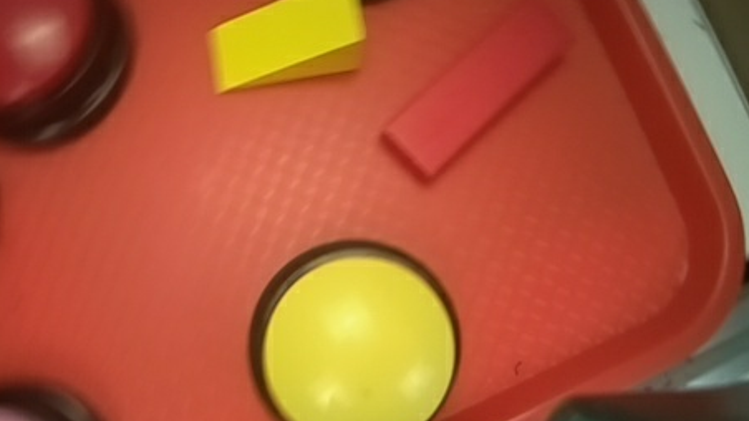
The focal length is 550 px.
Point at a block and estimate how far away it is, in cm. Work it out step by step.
Pixel: (474, 88)
Edges: (456, 65), (501, 114)
Apparent size = sqrt((501 - 456)^2 + (114 - 65)^2) = 67 px
Actual size: about 2.9 cm
Distance from the camera = focal length * actual size / apparent size = 550 * 2.9 / 67 = 23.8 cm
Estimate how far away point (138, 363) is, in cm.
24.1
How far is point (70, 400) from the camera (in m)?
0.23
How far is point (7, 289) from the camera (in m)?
0.24
